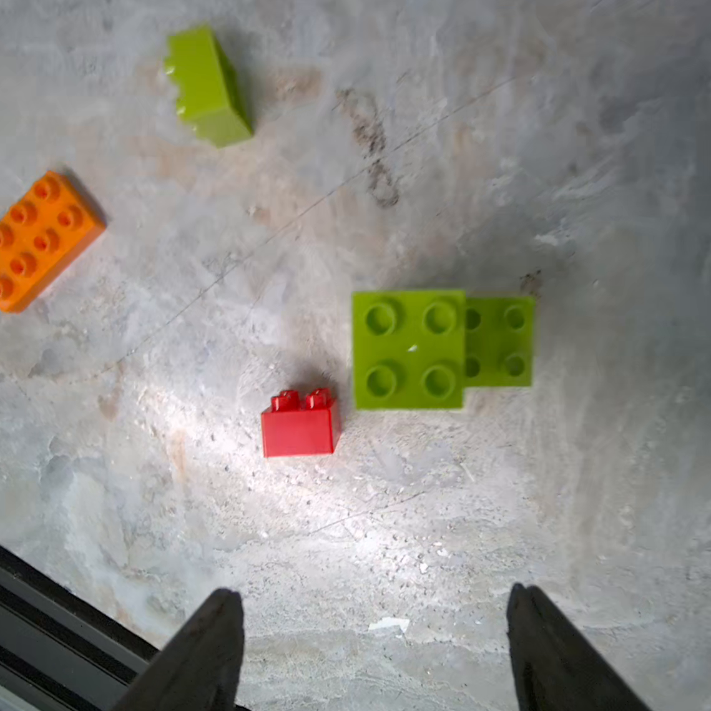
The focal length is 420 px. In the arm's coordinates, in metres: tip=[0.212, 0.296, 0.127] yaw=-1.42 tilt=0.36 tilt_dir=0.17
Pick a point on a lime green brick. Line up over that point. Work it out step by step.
Lime green brick: at (407, 325)
Going straight down, the gripper lands at: (370, 443)
Error right in the picture ≈ 0.013 m
Error up in the picture ≈ 0.059 m
Picture right, in the arm's axes = (cos(yaw), sin(yaw)) = (cos(-1.42), sin(-1.42)) = (0.150, -0.989)
Picture up, in the arm's axes = (-sin(yaw), cos(yaw)) = (0.989, 0.150)
Move = error right × picture right + error up × picture up = 0.013 × (0.150, -0.989) + 0.059 × (0.989, 0.150) = (0.060, -0.004) m
Goal = tip + move = (0.212, 0.296) + (0.060, -0.004) = (0.272, 0.292) m
Length of the move = √(0.060² + (-0.004)²) = 0.060 m
Lined up before the move (within 0.02 m)? 0.060 ≥ 0.02, so no
